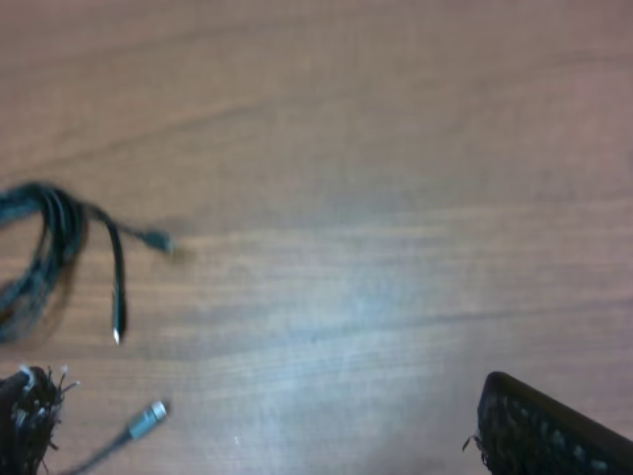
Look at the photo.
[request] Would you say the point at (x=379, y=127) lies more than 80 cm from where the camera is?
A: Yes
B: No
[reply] B
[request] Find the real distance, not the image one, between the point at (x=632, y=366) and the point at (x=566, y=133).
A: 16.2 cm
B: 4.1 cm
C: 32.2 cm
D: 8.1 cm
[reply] A
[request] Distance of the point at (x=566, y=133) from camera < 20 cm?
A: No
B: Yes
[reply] A
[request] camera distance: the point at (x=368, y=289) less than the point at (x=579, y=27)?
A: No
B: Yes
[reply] B
